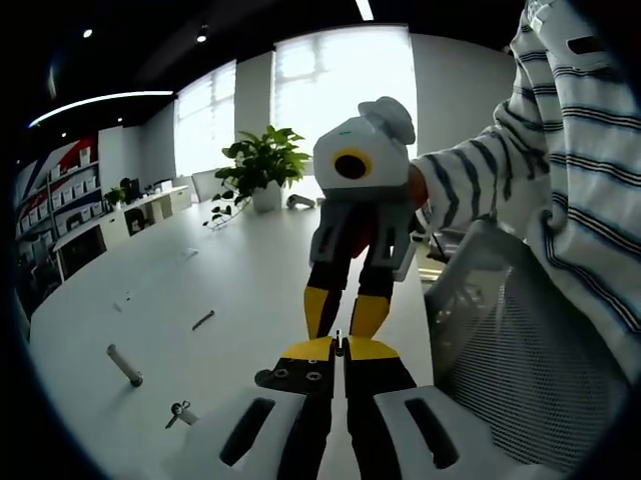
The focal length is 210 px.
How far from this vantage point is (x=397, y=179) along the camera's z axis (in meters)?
0.150

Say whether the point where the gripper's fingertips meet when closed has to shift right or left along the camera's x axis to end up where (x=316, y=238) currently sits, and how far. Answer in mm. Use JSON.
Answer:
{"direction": "left", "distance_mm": 20}

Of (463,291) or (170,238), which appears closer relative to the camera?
(463,291)

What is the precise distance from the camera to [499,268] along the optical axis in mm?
219

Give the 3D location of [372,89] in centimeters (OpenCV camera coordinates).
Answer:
(42.5, -180.4, 194.7)

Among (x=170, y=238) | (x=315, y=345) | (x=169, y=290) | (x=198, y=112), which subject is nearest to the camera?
(x=315, y=345)

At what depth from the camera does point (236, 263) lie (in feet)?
1.488

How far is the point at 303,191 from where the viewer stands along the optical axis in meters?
1.194

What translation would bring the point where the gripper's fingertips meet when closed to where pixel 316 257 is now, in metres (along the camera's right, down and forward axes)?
(-0.019, -0.048, 0.061)

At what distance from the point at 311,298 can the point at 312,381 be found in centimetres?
9.2

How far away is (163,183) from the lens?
2.629 metres

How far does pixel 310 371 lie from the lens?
0.246 feet

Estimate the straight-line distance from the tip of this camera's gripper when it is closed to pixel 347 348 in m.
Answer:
0.013

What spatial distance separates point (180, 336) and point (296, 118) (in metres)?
2.687

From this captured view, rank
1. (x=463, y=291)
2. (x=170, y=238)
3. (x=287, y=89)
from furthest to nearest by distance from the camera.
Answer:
(x=287, y=89), (x=170, y=238), (x=463, y=291)

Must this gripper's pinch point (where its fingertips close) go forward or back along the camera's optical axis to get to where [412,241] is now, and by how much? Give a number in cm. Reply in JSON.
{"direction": "forward", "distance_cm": 4.5}

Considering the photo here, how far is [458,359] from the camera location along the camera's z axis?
213 millimetres

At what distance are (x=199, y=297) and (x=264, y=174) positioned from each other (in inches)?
20.83

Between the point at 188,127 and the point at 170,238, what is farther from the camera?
the point at 188,127

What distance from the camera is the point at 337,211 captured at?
0.618 ft

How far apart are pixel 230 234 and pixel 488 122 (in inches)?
107.41

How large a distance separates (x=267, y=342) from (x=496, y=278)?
1.050 feet

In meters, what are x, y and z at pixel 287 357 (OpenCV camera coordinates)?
(-0.021, 0.051, 0.084)

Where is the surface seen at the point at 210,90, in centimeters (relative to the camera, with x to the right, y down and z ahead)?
(-208.7, -258.8, 236.6)

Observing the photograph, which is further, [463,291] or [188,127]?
[188,127]

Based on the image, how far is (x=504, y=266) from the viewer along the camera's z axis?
211 millimetres

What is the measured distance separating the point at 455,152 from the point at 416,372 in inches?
10.93
